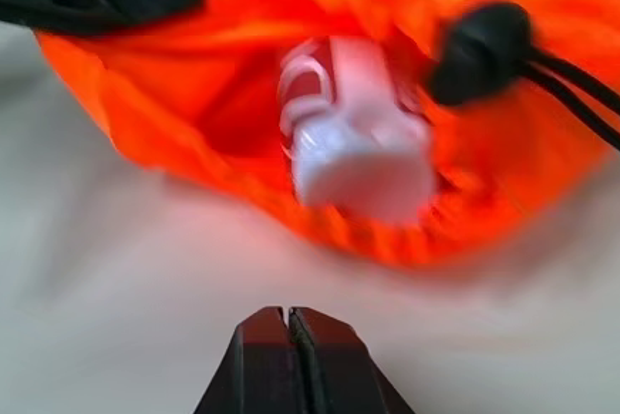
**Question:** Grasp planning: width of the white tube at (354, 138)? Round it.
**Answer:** Just about 3 cm.

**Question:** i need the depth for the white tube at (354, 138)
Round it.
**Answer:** The white tube at (354, 138) sits about 11 cm away.

